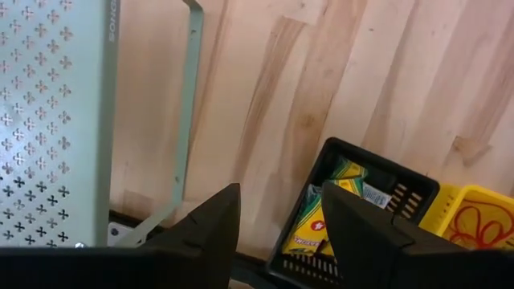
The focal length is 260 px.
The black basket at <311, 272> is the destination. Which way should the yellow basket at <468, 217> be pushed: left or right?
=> Left.
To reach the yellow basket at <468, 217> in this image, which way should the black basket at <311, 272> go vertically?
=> Up.
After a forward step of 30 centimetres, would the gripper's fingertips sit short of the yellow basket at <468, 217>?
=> No.
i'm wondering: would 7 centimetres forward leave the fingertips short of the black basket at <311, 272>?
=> Yes.
